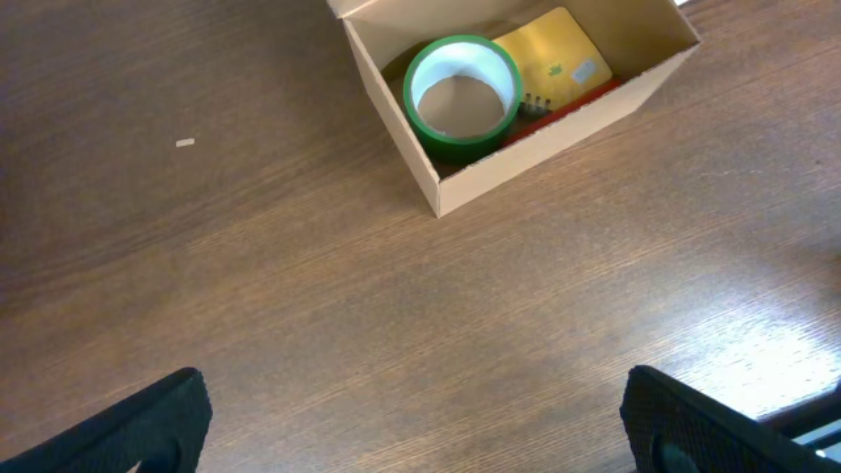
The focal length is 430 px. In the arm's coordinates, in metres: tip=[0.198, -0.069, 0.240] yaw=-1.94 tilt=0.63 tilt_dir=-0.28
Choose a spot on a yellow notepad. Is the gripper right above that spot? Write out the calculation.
Yellow notepad: at (559, 59)
Spot straight below the gripper: (440, 333)
Offset right in the image ≈ 0.100 m
Offset up in the image ≈ 0.229 m
Image right, in the arm's axes = (cos(yaw), sin(yaw)) = (cos(-1.94), sin(-1.94)) = (-0.361, -0.933)
Image up, in the arm's axes = (-sin(yaw), cos(yaw)) = (0.933, -0.361)
Move = offset right × image right + offset up × image up = 0.100 × (-0.361, -0.933) + 0.229 × (0.933, -0.361) = (0.178, -0.176) m
New position = tip + move = (0.198, -0.069) + (0.178, -0.176) = (0.376, -0.245) m
Length of the move = √(0.178² + (-0.176)²) = 0.250 m
Lined up (within 0.02 m)? 0.250 ≥ 0.02, so no
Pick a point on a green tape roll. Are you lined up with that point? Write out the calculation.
Green tape roll: at (463, 54)
Spot straight below the gripper: (440, 333)
Offset right in the image ≈ 0.019 m
Offset up in the image ≈ 0.226 m
Image right, in the arm's axes = (cos(yaw), sin(yaw)) = (cos(-1.94), sin(-1.94)) = (-0.361, -0.933)
Image up, in the arm's axes = (-sin(yaw), cos(yaw)) = (0.933, -0.361)
Move = offset right × image right + offset up × image up = 0.019 × (-0.361, -0.933) + 0.226 × (0.933, -0.361) = (0.204, -0.099) m
New position = tip + move = (0.198, -0.069) + (0.204, -0.099) = (0.402, -0.168) m
Length of the move = √(0.204² + (-0.099)²) = 0.227 m
Lined up (within 0.02 m)? 0.227 ≥ 0.02, so no
